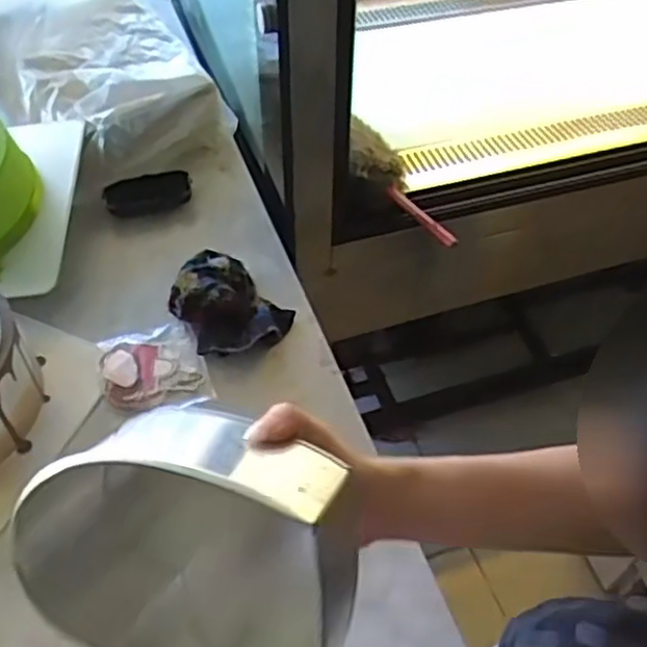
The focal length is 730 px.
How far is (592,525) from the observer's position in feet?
1.389

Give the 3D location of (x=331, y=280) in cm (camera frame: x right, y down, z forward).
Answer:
(1.1, -6.1, 102.3)

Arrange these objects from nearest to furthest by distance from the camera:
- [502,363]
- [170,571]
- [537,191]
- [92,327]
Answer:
[170,571]
[92,327]
[537,191]
[502,363]

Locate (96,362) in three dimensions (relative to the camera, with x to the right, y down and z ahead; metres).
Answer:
(-0.244, 0.042, 0.785)

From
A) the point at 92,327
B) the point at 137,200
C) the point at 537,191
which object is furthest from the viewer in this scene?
the point at 537,191

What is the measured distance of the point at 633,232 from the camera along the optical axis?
1167mm

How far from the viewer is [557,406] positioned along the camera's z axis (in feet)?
4.898

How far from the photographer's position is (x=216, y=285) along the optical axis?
2.630 feet

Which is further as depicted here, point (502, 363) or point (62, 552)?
point (502, 363)

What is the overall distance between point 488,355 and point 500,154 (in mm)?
613

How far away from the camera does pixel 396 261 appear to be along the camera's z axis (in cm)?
102.5

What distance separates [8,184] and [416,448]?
3.121 ft

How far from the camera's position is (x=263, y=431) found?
0.363 meters

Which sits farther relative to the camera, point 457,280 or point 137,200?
point 457,280

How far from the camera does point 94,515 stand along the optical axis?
0.370 m

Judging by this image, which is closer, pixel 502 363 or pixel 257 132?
pixel 257 132

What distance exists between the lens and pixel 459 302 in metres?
1.155

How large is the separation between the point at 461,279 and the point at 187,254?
0.446 metres

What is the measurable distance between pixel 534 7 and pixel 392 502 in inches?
55.75

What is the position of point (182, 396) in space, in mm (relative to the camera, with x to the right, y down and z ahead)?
(-145, 75, 754)

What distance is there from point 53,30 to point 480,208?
64.8 centimetres

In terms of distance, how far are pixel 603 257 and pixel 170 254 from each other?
2.361ft

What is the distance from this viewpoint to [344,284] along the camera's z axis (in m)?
1.037
